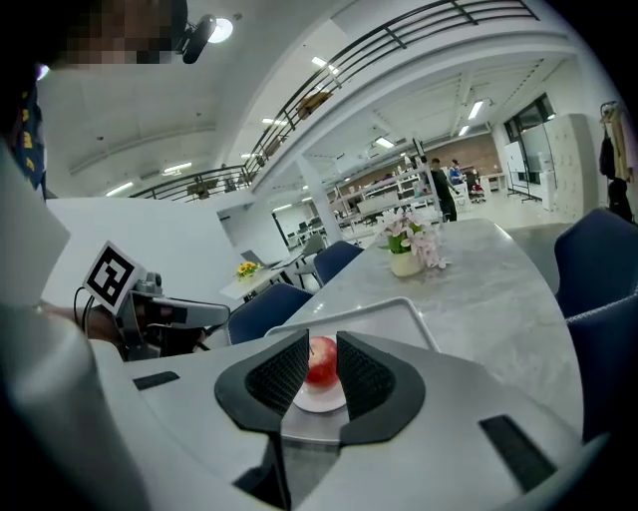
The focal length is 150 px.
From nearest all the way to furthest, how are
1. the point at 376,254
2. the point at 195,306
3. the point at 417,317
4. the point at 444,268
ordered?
the point at 195,306, the point at 417,317, the point at 444,268, the point at 376,254

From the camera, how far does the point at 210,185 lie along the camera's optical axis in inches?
148.30

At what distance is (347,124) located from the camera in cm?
219.4

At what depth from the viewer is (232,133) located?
3773mm

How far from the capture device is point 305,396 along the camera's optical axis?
0.704 ft

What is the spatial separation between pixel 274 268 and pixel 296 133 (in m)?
2.932

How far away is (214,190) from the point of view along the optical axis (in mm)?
3933

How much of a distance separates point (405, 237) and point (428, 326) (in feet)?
0.808

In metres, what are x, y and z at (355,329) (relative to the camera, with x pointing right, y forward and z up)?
(0.081, 0.327, -0.163)

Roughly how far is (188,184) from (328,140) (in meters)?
4.075

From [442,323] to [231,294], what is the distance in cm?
128.1

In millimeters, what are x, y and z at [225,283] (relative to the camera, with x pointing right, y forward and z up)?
(-1711, 2454, -438)

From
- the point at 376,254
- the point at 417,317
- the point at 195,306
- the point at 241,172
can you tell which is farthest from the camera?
the point at 241,172

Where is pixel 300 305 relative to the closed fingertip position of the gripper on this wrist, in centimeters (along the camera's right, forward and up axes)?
(-7.7, 51.0, -14.1)

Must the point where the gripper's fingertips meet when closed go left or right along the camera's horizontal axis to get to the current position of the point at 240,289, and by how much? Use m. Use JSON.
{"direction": "left", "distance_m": 0.637}

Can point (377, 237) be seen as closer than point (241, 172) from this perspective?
Yes

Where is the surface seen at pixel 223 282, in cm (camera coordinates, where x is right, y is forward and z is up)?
(-173.2, 242.3, -41.6)

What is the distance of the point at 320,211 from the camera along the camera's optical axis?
325.1cm

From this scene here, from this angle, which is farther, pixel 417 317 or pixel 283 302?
pixel 283 302

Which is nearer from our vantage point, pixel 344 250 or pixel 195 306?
pixel 195 306

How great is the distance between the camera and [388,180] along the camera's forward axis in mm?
2145

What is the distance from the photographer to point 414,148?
184.9 cm

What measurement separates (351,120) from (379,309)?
3133 millimetres

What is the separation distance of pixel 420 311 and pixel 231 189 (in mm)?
5564

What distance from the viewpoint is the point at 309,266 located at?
2.089 metres

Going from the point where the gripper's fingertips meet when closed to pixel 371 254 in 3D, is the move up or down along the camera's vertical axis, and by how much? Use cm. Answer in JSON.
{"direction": "up", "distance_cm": 8.2}

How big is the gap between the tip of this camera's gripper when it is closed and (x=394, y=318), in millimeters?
275
